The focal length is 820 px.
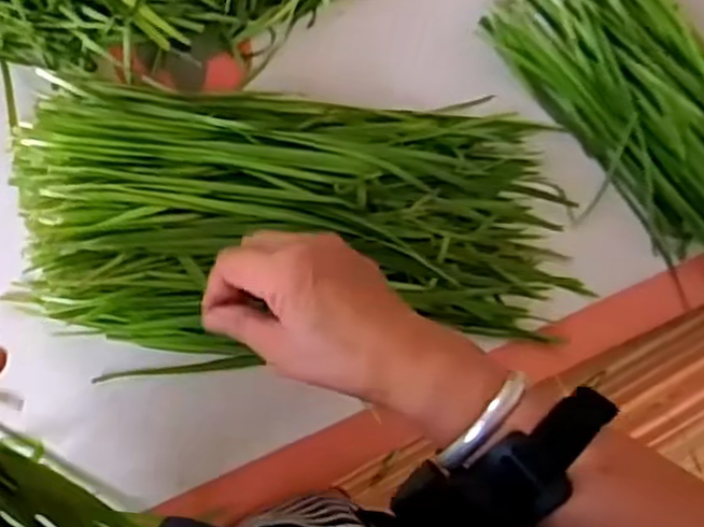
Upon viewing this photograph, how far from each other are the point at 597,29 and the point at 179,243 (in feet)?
1.126

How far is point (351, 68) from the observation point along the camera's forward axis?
23.74 inches

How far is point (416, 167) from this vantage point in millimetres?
549

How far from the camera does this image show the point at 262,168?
496 millimetres

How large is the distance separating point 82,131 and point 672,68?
0.415 meters

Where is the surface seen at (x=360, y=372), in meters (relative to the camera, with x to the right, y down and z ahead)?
(0.003, 0.053, 0.399)

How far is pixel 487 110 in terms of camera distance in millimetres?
623

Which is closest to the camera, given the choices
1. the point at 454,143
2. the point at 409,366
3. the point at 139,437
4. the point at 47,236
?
the point at 409,366

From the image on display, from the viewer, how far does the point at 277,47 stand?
0.571 m

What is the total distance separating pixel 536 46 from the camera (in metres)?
0.626

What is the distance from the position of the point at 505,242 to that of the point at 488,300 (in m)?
0.046

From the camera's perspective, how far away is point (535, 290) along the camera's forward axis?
59.4 cm

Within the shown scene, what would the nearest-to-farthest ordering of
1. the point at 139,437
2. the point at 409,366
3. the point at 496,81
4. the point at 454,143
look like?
1. the point at 409,366
2. the point at 139,437
3. the point at 454,143
4. the point at 496,81

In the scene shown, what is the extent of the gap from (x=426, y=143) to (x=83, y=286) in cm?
24.8

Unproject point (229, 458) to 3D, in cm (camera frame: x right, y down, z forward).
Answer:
(-7.9, 12.6, 51.1)

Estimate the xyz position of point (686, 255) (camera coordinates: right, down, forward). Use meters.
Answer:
(0.240, -0.004, 0.649)

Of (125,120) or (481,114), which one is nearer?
(125,120)

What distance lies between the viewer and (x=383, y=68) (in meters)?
0.607

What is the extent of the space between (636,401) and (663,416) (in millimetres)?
47

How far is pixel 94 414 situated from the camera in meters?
0.503

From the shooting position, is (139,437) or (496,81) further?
(496,81)

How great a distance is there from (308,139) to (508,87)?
0.184 metres

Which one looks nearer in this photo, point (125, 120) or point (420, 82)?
point (125, 120)
